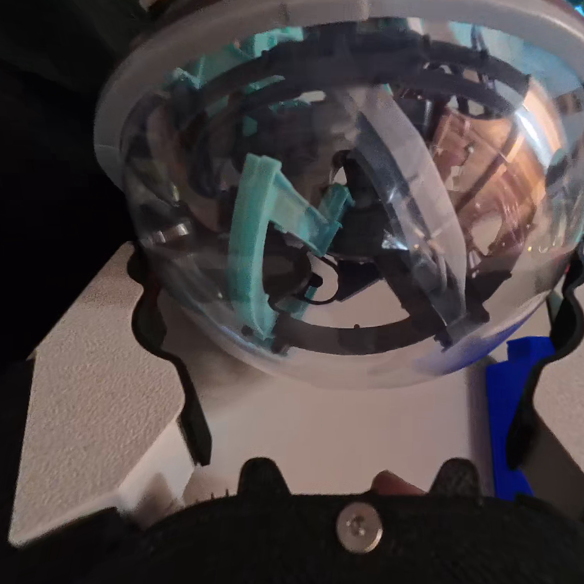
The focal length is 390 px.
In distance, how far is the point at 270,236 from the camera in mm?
99

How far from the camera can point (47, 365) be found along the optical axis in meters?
0.087

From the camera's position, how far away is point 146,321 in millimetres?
100

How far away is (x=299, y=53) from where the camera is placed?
74mm

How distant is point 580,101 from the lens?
7.5 centimetres

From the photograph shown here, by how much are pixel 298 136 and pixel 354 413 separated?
0.191 meters

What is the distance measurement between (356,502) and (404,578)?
1.0cm

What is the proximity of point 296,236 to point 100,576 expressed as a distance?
0.069 meters

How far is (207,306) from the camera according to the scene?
4.51 inches

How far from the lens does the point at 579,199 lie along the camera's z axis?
3.45 inches

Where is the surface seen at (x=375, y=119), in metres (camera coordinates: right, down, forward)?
(0.018, -0.037, 0.078)

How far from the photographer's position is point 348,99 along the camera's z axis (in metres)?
0.077

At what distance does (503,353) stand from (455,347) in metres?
0.366

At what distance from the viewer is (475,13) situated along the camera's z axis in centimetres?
6.2

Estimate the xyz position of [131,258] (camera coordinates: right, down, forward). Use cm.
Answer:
(-4.3, -1.0, 11.6)

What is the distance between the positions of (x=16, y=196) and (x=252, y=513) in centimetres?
24.1

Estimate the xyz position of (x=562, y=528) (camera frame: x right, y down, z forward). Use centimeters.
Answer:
(3.5, 3.0, 4.7)
